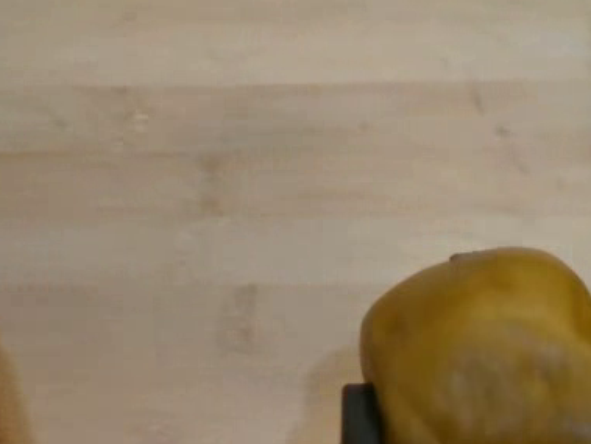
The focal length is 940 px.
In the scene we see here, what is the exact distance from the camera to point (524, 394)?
15.7 cm

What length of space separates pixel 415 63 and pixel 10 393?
0.18 metres

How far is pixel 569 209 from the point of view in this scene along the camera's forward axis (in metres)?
0.32

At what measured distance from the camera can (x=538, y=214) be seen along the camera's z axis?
1.050 feet

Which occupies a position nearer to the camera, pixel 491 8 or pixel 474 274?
pixel 474 274

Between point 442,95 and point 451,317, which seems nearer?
point 451,317

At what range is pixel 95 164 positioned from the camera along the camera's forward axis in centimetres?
34.2

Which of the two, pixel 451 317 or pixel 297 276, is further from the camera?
pixel 297 276

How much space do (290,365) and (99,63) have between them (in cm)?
13.1

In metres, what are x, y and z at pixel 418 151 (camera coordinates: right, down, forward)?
(0.043, -0.025, 0.329)

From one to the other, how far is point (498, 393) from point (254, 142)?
7.66 inches

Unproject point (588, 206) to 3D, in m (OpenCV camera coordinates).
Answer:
(0.099, -0.005, 0.319)

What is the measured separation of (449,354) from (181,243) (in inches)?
7.19

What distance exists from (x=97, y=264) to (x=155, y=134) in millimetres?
51

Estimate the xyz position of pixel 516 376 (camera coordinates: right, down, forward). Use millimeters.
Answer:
(38, 26, 158)

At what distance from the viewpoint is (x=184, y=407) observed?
12.60 inches

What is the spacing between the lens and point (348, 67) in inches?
13.35

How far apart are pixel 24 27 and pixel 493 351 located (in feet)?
0.84

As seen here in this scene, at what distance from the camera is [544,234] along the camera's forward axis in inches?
12.53

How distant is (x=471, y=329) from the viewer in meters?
0.16

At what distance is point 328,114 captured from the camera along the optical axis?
33.6 cm
